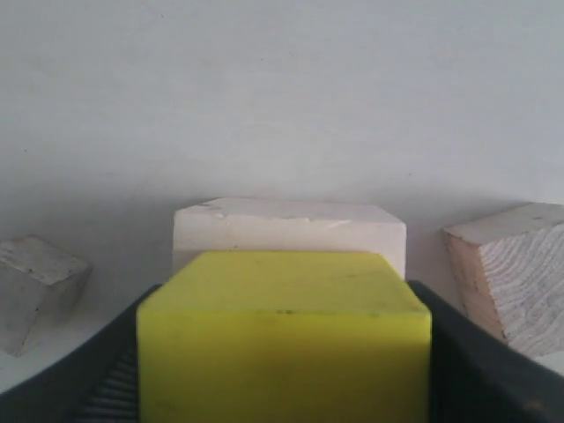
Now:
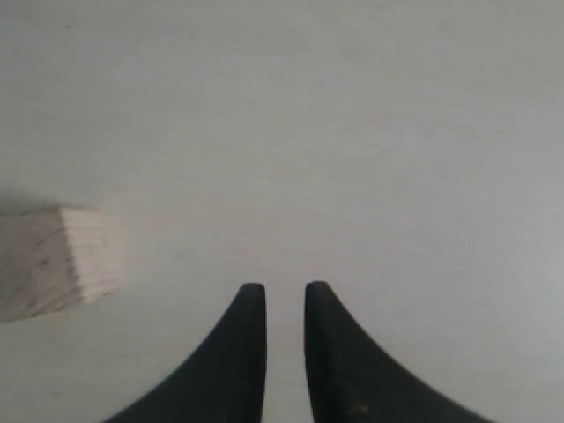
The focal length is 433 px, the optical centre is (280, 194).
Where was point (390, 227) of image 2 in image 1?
out of view
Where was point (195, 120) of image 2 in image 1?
out of view
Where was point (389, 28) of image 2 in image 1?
out of view
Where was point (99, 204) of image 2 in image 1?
[541, 196]
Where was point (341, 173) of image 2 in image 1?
out of view
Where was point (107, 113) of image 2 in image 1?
[543, 83]
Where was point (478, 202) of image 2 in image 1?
out of view
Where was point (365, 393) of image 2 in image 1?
on the gripper
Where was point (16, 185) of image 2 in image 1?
[442, 181]
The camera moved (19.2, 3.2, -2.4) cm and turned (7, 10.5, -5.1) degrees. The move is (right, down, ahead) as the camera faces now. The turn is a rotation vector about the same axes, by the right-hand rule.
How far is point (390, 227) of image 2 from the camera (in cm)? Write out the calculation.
In image 1: out of view, so can't triangulate
Depth by eye ≈ 27.0 cm
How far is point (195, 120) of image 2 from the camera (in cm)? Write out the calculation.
In image 1: out of view, so can't triangulate
Depth by eye ≈ 26.4 cm
